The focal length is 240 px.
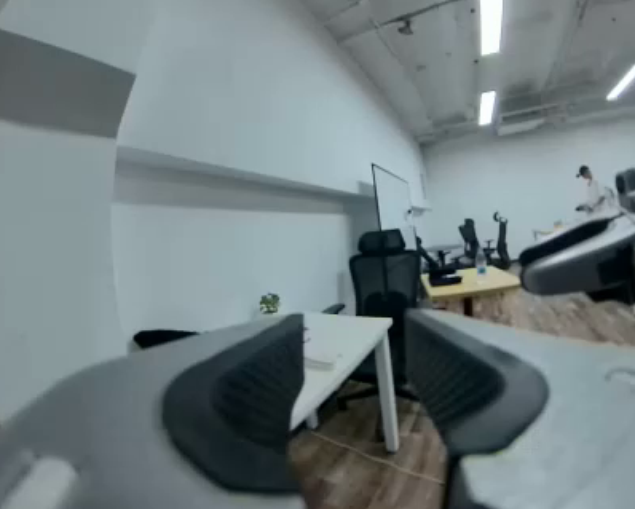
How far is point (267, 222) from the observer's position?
1256 millimetres

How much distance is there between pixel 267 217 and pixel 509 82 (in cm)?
397.5

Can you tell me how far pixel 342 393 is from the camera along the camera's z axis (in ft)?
5.25

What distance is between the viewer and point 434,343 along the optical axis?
0.256ft

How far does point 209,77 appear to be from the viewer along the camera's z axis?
2.518 feet

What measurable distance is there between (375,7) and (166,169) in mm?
2086

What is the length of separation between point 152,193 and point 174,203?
0.10 metres

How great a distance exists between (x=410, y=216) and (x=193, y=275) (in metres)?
2.21

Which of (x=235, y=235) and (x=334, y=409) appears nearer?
(x=235, y=235)

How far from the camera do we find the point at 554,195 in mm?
2994

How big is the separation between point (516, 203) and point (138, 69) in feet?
16.51

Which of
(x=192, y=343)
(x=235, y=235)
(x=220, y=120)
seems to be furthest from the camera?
(x=235, y=235)

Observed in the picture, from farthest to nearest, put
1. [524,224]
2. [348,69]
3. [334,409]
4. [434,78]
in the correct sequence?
1. [524,224]
2. [434,78]
3. [348,69]
4. [334,409]

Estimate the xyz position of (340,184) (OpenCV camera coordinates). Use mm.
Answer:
(156, -477, 1581)

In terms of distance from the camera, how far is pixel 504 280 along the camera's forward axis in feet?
4.11

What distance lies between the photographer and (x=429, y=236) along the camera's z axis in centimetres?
424.6

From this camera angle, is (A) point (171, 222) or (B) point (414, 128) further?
(B) point (414, 128)

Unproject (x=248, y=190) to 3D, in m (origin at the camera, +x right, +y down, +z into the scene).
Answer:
(-0.350, -0.307, 1.152)

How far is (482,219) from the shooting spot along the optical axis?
374.1cm

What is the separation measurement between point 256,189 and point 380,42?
79.95 inches

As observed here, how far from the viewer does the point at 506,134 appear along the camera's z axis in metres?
3.33

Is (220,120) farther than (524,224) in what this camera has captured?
No

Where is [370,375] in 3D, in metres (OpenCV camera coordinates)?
(0.246, 0.600, 1.142)
